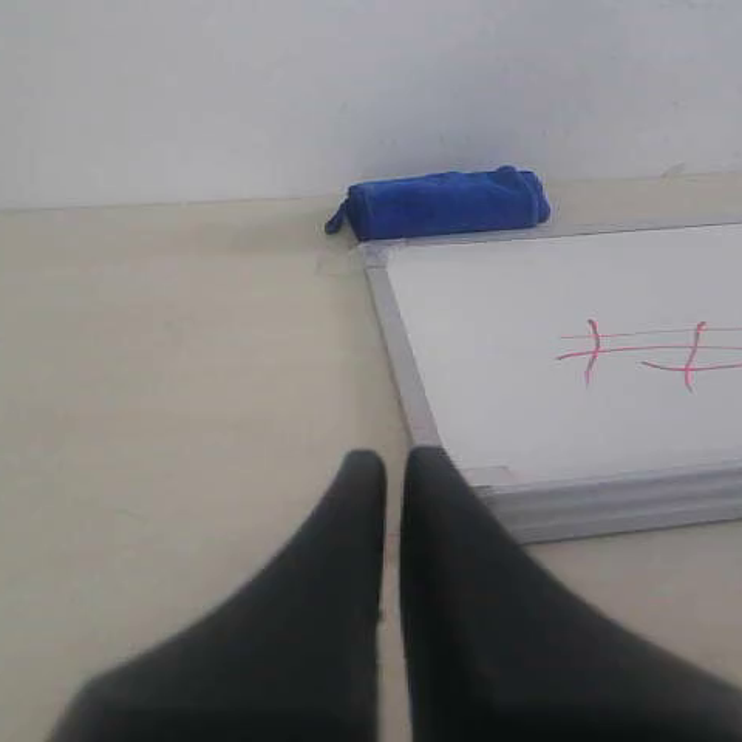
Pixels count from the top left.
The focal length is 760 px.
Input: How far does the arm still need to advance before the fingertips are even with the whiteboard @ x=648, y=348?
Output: Close to 33.9 cm.
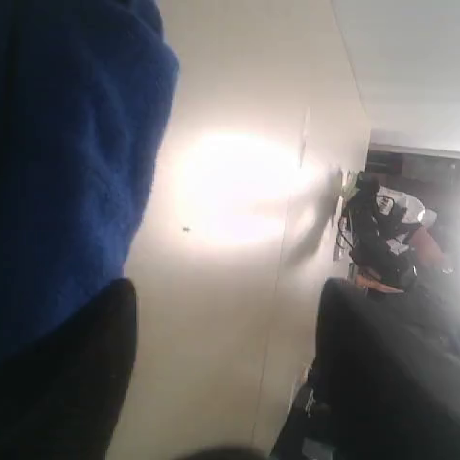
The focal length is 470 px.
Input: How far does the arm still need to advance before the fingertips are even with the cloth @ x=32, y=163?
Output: Close to 3.8 cm.
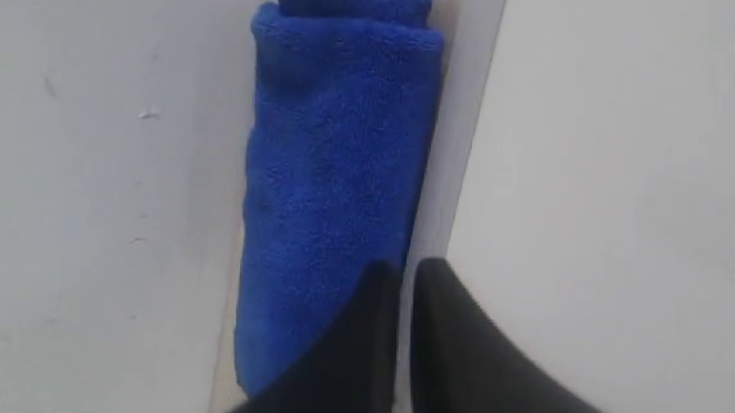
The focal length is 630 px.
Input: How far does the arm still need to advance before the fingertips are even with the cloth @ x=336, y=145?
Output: Close to 9.5 cm.
